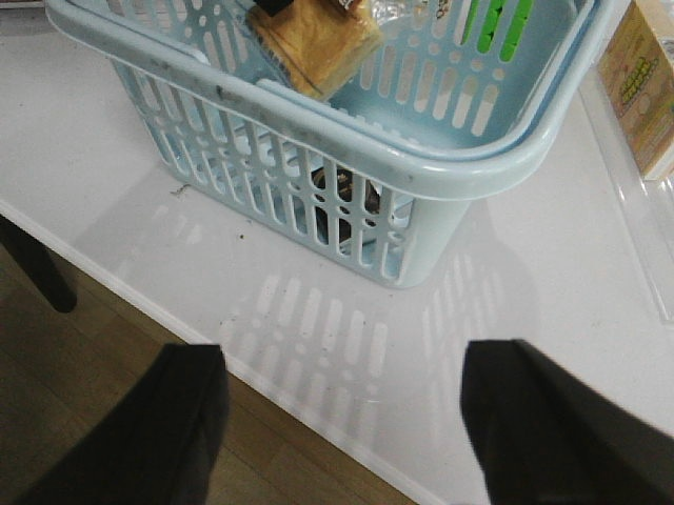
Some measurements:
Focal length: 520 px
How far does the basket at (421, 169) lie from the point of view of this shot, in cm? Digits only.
23.7
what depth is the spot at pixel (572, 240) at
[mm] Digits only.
440
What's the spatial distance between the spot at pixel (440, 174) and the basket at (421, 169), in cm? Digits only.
0.9
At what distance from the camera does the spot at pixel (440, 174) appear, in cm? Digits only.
23.7
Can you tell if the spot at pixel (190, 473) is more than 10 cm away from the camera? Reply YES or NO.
NO.
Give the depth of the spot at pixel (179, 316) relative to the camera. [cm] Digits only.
39.5
